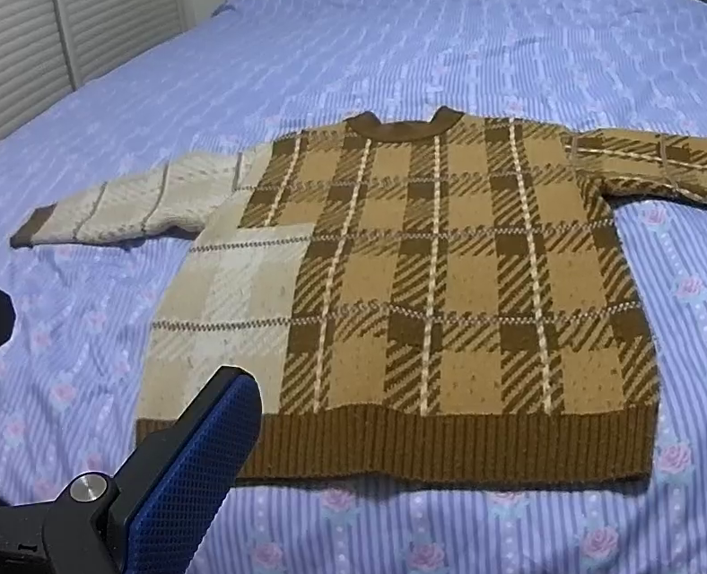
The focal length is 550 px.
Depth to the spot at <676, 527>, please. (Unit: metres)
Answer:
Its depth is about 0.263 metres.
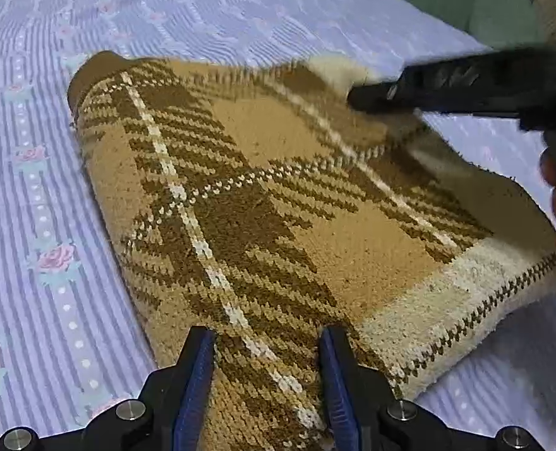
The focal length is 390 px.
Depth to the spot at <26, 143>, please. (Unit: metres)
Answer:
Its depth is about 0.209 metres.
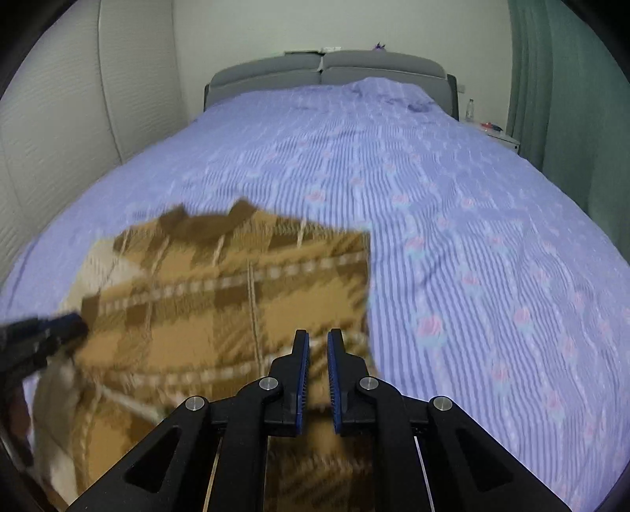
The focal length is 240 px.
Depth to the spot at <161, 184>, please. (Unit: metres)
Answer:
Its depth is about 0.375 metres.
